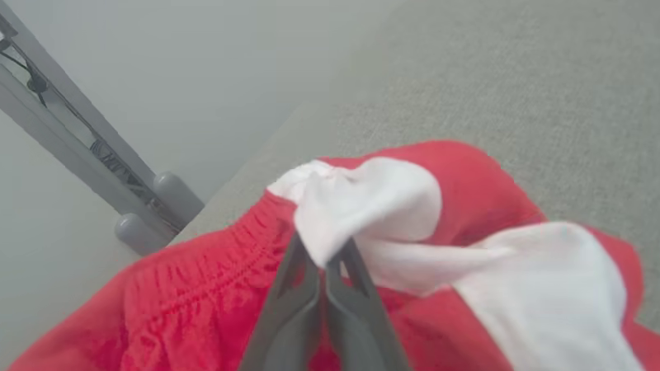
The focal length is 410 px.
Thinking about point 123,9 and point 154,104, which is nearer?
point 123,9

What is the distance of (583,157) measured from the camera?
0.719ft

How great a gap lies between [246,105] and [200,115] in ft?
0.272

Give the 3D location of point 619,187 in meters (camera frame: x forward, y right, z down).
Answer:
(0.201, 0.144, 0.001)

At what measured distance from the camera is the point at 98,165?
492 mm

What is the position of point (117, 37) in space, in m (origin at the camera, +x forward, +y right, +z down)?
(0.461, -0.243, -0.169)

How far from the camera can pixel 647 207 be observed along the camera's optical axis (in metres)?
0.191

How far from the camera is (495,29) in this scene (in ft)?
1.079

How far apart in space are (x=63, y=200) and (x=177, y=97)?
188 millimetres

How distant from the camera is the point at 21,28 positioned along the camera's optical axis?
0.389 meters

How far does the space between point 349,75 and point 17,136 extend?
345 mm

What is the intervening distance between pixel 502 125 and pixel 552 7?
15.0 centimetres

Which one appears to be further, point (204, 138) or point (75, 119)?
point (204, 138)

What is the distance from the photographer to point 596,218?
0.194 m

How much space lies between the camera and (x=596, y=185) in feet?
0.675

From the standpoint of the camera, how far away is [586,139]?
0.226 meters

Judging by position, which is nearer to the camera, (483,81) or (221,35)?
(483,81)

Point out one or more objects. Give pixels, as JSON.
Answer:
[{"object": "red gathered waistband", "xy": [197, 280]}]
